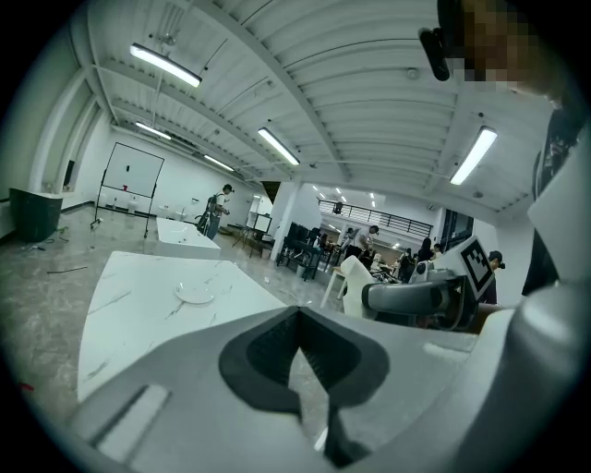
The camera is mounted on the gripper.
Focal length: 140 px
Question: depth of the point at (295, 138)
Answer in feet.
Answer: 8.6 feet

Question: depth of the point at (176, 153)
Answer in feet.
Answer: 11.4 feet

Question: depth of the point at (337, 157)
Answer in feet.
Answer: 8.7 feet

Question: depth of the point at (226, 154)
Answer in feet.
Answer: 13.4 feet

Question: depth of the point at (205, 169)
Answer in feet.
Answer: 14.3 feet

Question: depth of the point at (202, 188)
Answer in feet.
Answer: 14.9 feet

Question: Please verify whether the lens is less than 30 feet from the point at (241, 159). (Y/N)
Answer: Y

